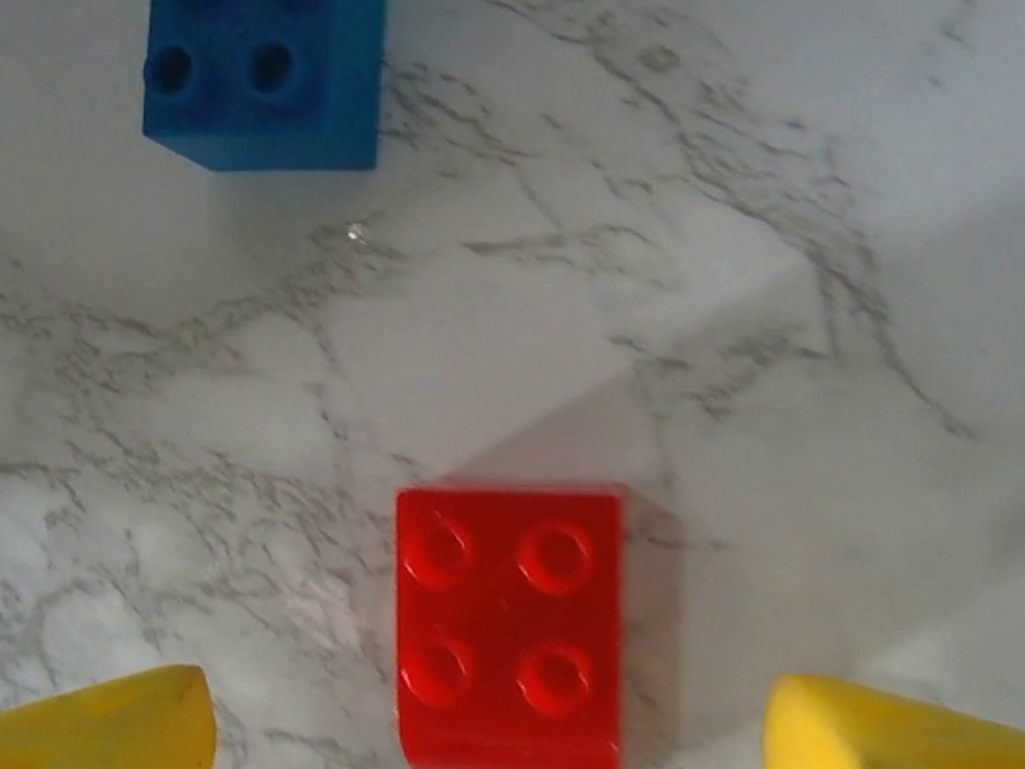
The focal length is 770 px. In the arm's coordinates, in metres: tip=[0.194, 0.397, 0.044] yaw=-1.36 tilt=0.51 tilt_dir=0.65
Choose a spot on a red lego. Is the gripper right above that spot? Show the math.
Red lego: at (509, 637)
Where the gripper would land: (504, 690)
Offset right in the picture: about 0.000 m
Offset up in the picture: about 0.007 m
Picture right, in the arm's axes = (cos(yaw), sin(yaw)) = (cos(-1.36), sin(-1.36)) = (0.209, -0.978)
Picture up, in the arm's axes = (-sin(yaw), cos(yaw)) = (0.978, 0.209)
Move = offset right * picture right + offset up * picture up = 0.000 * (0.209, -0.978) + 0.007 * (0.978, 0.209) = (0.007, 0.001) m
Target = tip + move = (0.194, 0.397) + (0.007, 0.001) = (0.201, 0.398) m
Distance to move = sqrt(0.007^2 + 0.001^2) = 0.007 m
Lined up (within 0.02 m)? 0.007 < 0.02, so yes
